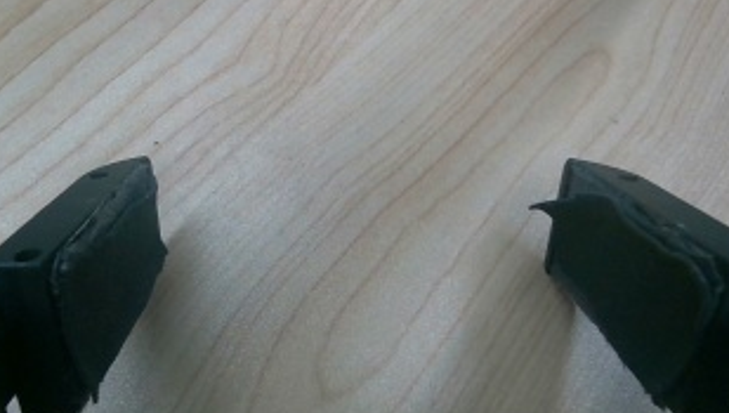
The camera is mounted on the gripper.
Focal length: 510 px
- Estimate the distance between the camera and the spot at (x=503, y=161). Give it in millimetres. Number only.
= 115
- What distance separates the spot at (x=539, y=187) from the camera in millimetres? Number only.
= 114
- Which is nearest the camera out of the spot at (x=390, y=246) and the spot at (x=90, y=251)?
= spot at (x=90, y=251)
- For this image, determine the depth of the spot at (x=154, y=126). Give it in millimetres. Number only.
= 111
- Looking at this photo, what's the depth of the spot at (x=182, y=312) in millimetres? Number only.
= 95
